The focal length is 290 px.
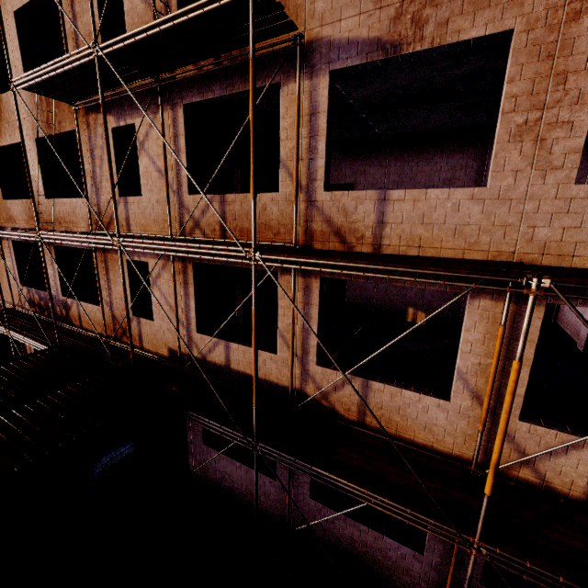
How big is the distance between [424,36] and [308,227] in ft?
12.2

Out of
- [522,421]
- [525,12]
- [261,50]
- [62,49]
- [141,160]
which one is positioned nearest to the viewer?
[525,12]

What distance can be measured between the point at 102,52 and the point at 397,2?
572 centimetres

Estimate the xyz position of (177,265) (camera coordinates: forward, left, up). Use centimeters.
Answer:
(877, 347, 86)

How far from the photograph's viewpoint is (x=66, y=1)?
8.80m

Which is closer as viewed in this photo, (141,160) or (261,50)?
(261,50)

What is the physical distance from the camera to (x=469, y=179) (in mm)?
11500

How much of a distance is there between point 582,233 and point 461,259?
1.66 metres

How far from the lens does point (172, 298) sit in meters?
9.20

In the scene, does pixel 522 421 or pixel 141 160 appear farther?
pixel 141 160

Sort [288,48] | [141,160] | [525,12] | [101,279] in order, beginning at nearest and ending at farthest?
1. [525,12]
2. [288,48]
3. [141,160]
4. [101,279]

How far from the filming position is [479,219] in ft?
16.3

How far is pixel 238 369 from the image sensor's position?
8430 millimetres

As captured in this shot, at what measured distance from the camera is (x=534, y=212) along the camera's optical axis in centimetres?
461

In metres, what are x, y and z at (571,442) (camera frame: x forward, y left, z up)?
(4.83, -4.55, -2.44)

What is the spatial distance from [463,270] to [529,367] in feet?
8.91

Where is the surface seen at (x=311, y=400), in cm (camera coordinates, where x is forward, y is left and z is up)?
(740, -45, -267)

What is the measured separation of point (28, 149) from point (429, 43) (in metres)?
14.5

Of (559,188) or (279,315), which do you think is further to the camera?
(279,315)

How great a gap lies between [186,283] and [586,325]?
27.9 ft

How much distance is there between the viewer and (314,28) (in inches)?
221

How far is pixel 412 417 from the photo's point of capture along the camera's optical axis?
6.22m

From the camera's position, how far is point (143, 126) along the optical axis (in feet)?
27.2
